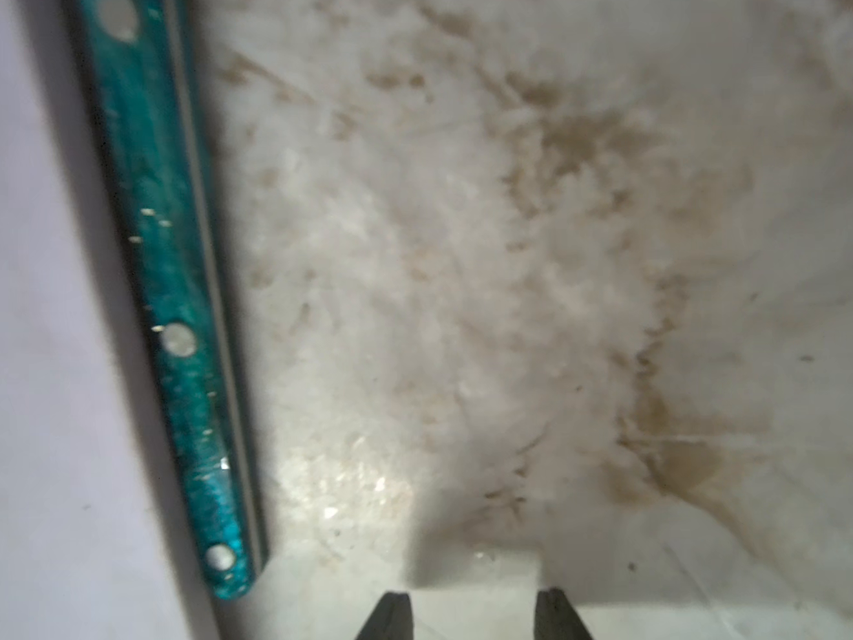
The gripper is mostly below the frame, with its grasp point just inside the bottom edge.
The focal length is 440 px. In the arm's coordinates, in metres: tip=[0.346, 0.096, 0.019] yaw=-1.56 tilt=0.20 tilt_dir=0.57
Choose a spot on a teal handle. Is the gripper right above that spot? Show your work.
Teal handle: pixel (132, 11)
Spot straight below the gripper: (481, 591)
Offset right in the image ≈ -0.052 m
Offset up in the image ≈ 0.105 m
Image right, in the arm's axes = (cos(yaw), sin(yaw)) = (cos(-1.56), sin(-1.56)) = (0.011, -1.000)
Image up, in the arm's axes = (-sin(yaw), cos(yaw)) = (1.000, 0.011)
Move = offset right * image right + offset up * image up = -0.052 * (0.011, -1.000) + 0.105 * (1.000, 0.011) = (0.104, 0.053) m
Goal = tip + move = (0.346, 0.096) + (0.104, 0.053) = (0.450, 0.149) m
Length of the move = sqrt(0.104^2 + 0.053^2) = 0.117 m
Lined up (within 0.02 m)? 0.117 >= 0.02, so no
